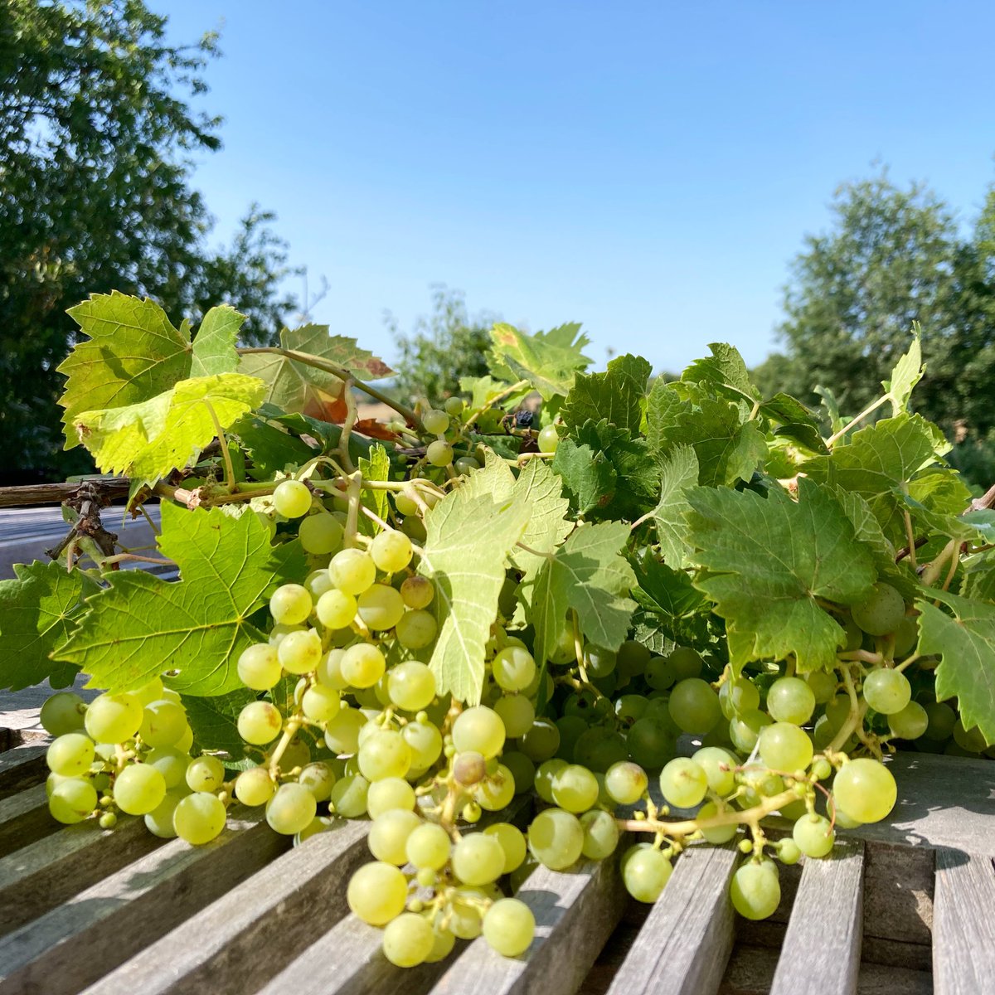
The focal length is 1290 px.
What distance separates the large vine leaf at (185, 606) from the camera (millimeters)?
roughly 376mm
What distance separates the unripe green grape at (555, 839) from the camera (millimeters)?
roughly 330mm
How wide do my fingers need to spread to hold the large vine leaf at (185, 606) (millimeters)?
roughly 74mm
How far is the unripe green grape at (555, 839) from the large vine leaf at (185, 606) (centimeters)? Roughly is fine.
roughly 13cm
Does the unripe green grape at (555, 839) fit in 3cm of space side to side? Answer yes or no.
yes
